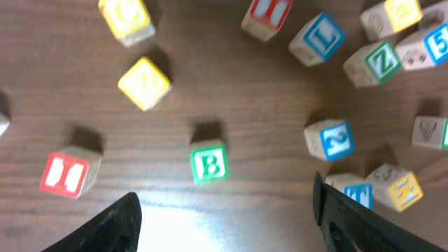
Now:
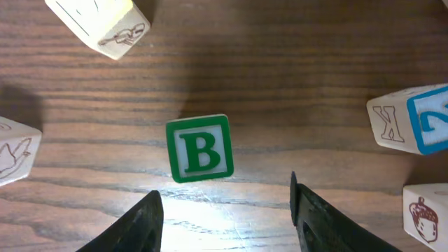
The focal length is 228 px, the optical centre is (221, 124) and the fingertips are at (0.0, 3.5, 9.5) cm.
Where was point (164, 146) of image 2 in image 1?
[183, 161]
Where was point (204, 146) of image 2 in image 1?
[211, 162]
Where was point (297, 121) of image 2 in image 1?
[263, 142]
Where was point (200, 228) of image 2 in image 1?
[206, 209]
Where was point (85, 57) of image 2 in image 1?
[129, 107]
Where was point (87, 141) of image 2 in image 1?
[132, 160]
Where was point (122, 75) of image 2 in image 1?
[153, 119]
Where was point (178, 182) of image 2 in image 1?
[198, 183]
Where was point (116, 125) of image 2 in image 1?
[151, 149]
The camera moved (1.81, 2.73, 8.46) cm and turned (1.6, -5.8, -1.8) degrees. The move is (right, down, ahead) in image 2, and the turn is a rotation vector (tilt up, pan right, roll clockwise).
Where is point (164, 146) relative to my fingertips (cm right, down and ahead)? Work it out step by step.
Same point in image 1: (183, 161)
Lens distortion: small
Without the rotation = (183, 161) rotated by (-1.6, 5.8, 1.8) degrees = (205, 166)
Disparity in x = 205 - 164 = 41 px
Pixels from centre = 205 - 221 = -16 px
Depth = (focal length · move right - pixels from centre · move ahead) / disparity = (228 · 1.81 - (-16) · 8.46) / 41 = (412.68 - (-135.36)) / 41 = 548.04 / 41 = 13.4 cm
Right of the camera = (x - centre x) · depth / focal length = (164 - 221) · 13.4 / 228 = -3.4 cm
Down from the camera = (y - centre y) · depth / focal length = (146 - 124) · 13.4 / 228 = 1.3 cm
Offset = (right, down, depth) - fingertips = (-3.4, 1.3, 13.4) - (0.0, 3.5, 9.5) = (-3.4, -2.2, 3.9) cm
Between the fingers? no
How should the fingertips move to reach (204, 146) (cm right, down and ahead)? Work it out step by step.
Same point in image 1: (211, 162)
Lens distortion: small
Without the rotation = (211, 162) rotated by (-1.6, 5.8, 1.8) degrees = (233, 169)
Disparity in x = 233 - 204 = 29 px
Pixels from centre = 233 - 221 = 12 px
Depth = (focal length · move right - pixels from centre · move ahead) / disparity = (228 · 1.81 - 12 · 8.46) / 29 = (412.68 - 101.52) / 29 = 311.16 / 29 = 10.7 cm
Right of the camera = (x - centre x) · depth / focal length = (204 - 221) · 10.7 / 228 = -0.8 cm
Down from the camera = (y - centre y) · depth / focal length = (146 - 124) · 10.7 / 228 = 1.0 cm
Offset = (right, down, depth) - fingertips = (-0.8, 1.0, 10.7) - (0.0, 3.5, 9.5) = (-0.8, -2.5, 1.2) cm
Between the fingers? no
